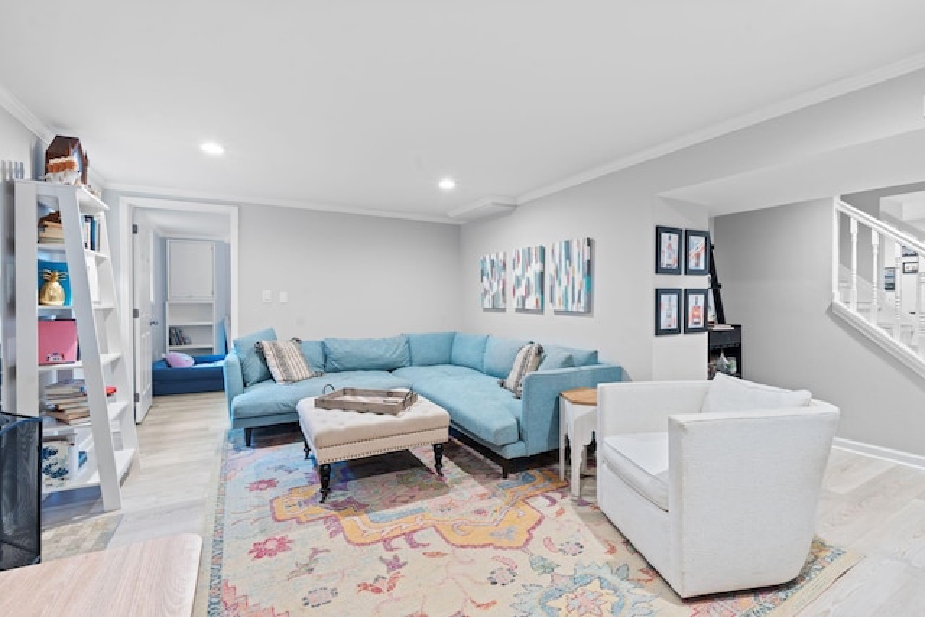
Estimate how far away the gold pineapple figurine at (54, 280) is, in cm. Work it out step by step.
Edge pixels: (54, 260), (54, 306)
Actual size ≈ 26.5 cm
Apparent size = 306 - 260 = 46 px
Focal length ≈ 450 px
Distance from the camera = focal length × actual size / apparent size = 450 × 26.5 / 46 = 259.2 cm
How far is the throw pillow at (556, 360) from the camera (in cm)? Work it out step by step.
Edge pixels: (538, 368), (575, 364)
Actual size ≈ 28.3 cm
Apparent size = √((575 - 538)² + (368 - 364)²) = 37 px
Distance from the camera = focal length × actual size / apparent size = 450 × 28.3 / 37 = 344.2 cm
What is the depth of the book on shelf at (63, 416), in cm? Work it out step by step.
Edge pixels: (42, 413), (90, 416)
Actual size ≈ 27.2 cm
Apparent size = √((90 - 42)² + (416 - 413)²) = 48 px
Distance from the camera = focal length × actual size / apparent size = 450 × 27.2 / 48 = 255.0 cm
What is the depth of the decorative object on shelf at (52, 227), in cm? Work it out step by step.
Edge pixels: (52, 211), (52, 243)
Actual size ≈ 17.8 cm
Apparent size = 243 - 211 = 32 px
Distance from the camera = focal length × actual size / apparent size = 450 × 17.8 / 32 = 250.3 cm
